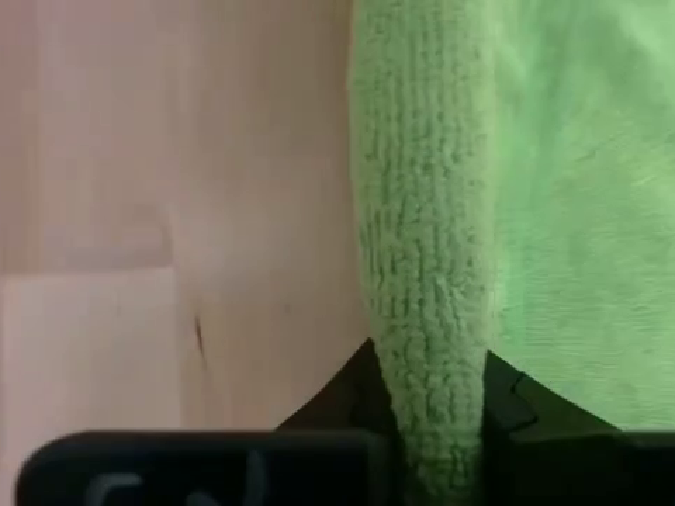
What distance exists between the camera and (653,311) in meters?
0.149

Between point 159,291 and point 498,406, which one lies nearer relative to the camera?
point 498,406

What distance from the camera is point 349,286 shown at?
0.136 metres

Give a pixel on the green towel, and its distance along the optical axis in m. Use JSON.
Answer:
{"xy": [423, 380], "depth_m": 0.068}

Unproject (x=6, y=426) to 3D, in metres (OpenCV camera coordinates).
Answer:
(-0.081, 0.043, 0.118)

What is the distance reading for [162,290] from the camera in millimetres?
128

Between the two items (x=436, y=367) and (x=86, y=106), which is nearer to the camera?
(x=436, y=367)

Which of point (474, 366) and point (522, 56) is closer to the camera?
point (474, 366)

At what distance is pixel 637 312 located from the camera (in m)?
0.148

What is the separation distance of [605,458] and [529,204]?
12.0 cm

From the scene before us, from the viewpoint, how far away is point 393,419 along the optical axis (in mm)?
64

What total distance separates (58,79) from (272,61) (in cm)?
5.7

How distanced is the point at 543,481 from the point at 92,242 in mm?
120

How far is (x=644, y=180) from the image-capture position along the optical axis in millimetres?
153

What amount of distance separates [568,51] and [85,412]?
0.187m

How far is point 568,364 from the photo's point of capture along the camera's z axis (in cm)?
14.2

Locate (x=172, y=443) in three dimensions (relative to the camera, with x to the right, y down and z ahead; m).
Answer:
(-0.013, 0.015, 0.036)

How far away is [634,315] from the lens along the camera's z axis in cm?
14.8
